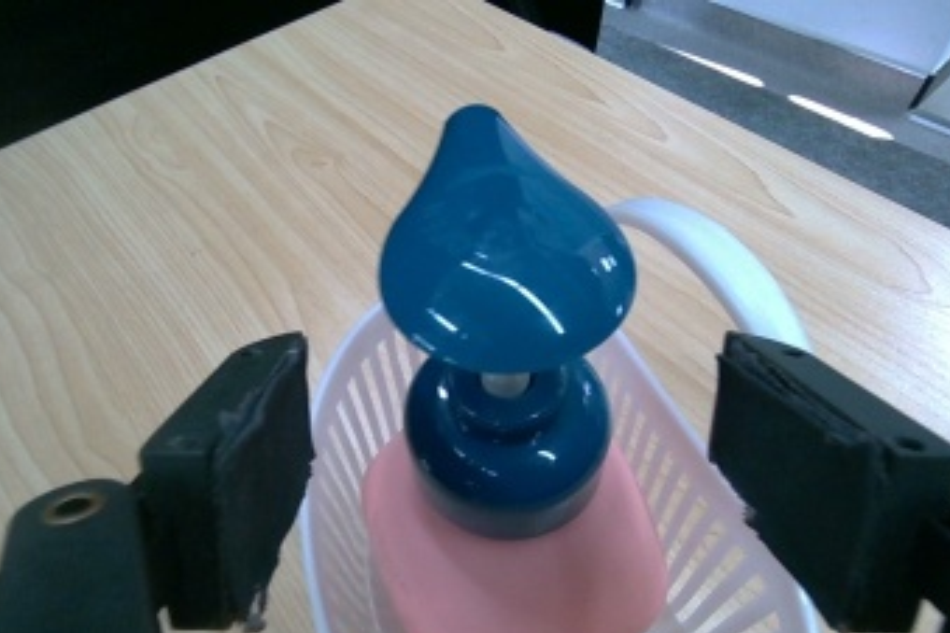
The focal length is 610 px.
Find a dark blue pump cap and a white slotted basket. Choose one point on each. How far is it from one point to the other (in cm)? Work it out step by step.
Dark blue pump cap: pixel (505, 259), depth ≈ 6.8 cm
White slotted basket: pixel (732, 623), depth ≈ 15.2 cm
Offset in the image plane ≈ 10.3 cm
Depth offset = 15.2 - 6.8 = 8.4 cm
Straight-line distance = √(offset in the image plane² + depth offset²) = √(10.3² + 8.4²) = 13.3 cm
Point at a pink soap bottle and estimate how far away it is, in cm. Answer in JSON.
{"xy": [519, 572], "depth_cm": 12.0}
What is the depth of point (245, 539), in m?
0.072
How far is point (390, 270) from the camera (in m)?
0.071
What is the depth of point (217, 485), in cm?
6.5
